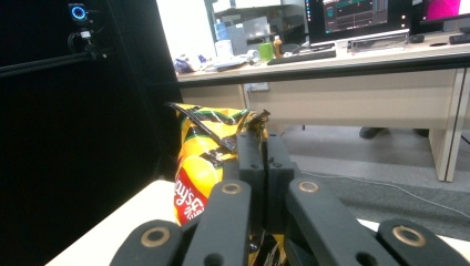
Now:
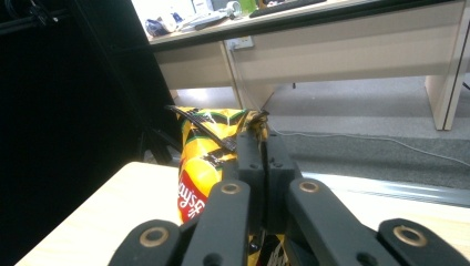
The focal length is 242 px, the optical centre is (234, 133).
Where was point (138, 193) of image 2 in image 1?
[164, 205]
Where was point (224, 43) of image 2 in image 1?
[242, 85]
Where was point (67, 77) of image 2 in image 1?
[103, 102]
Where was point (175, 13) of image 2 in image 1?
[201, 55]
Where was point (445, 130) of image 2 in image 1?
[446, 181]
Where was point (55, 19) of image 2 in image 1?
[104, 55]
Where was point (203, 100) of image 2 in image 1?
hidden
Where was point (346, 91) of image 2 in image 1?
[353, 136]
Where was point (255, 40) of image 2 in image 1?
[271, 85]
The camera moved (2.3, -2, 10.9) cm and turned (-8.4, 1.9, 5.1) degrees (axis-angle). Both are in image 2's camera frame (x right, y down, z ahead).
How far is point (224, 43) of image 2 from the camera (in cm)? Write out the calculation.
Match in image 1: (242, 85)
Lens distortion: small
Corrected for the turn = (242, 85) rotated by (8.4, -1.9, -5.1) degrees = (228, 47)
Shift in x = 228 - 224 = 4 px, too small to triangulate
Estimated depth ~ 149.5 cm
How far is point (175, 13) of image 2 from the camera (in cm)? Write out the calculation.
Match in image 1: (201, 55)
Lens distortion: small
Corrected for the turn = (201, 55) rotated by (8.4, -1.9, -5.1) degrees = (182, 17)
Shift in x = 182 - 175 = 7 px, too small to triangulate
Estimated depth ~ 189.1 cm
